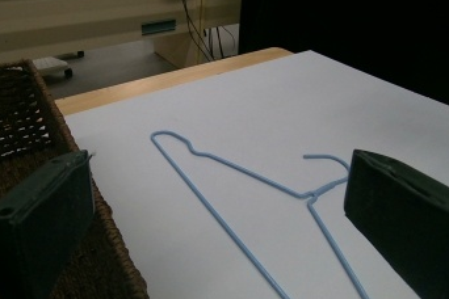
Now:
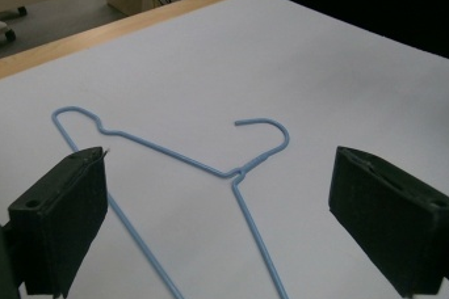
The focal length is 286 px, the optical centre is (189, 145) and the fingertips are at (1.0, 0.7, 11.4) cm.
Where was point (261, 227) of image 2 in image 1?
[337, 241]
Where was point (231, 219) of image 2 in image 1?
[310, 232]
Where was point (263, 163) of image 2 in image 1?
[332, 190]
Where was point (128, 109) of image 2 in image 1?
[212, 137]
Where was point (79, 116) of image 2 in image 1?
[172, 138]
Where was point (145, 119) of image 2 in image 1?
[227, 146]
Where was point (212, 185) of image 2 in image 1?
[290, 203]
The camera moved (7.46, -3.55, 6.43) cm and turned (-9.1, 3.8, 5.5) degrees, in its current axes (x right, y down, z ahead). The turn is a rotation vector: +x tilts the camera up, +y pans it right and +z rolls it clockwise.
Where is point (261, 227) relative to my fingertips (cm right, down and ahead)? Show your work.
In image 1: (337, 241)
Lens distortion: small
Corrected for the turn = (337, 241) rotated by (9.1, -3.8, -5.5) degrees = (315, 178)
Parallax in x = 315 − 261 = 54 px
Pixels from centre = 315 − 189 = 126 px
Depth = (focal length × move right − pixels from centre × move ahead) / parallax = (286 × 7.46 − 126 × 6.43) / 54 = (2133.56 − 810.18) / 54 = 1323.38 / 54 = 24.5 cm
Right of the camera = (x − centre x) × depth / focal length = (261 − 189) × 24.5 / 286 = 6.2 cm
Down from the camera = (y − centre y) × depth / focal length = (227 − 145) × 24.5 / 286 = 7.0 cm
Offset = (right, down, depth) − fingertips = (6.2, 7.0, 24.5) − (1.0, 0.7, 11.4) = (5.2, 6.3, 13.1) cm
Between the fingers? no
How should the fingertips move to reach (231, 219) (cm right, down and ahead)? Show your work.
In image 1: (310, 232)
Lens distortion: small
Corrected for the turn = (310, 232) rotated by (9.1, -3.8, -5.5) degrees = (290, 172)
Parallax in x = 290 − 231 = 59 px
Pixels from centre = 290 − 189 = 101 px
Depth = (focal length × move right − pixels from centre × move ahead) / parallax = (286 × 7.46 − 101 × 6.43) / 59 = (2133.56 − 649.43) / 59 = 1484.13 / 59 = 25.2 cm
Right of the camera = (x − centre x) × depth / focal length = (231 − 189) × 25.2 / 286 = 3.7 cm
Down from the camera = (y − centre y) × depth / focal length = (219 − 145) × 25.2 / 286 = 6.5 cm
Offset = (right, down, depth) − fingertips = (3.7, 6.5, 25.2) − (1.0, 0.7, 11.4) = (2.7, 5.8, 13.8) cm
Between the fingers? no
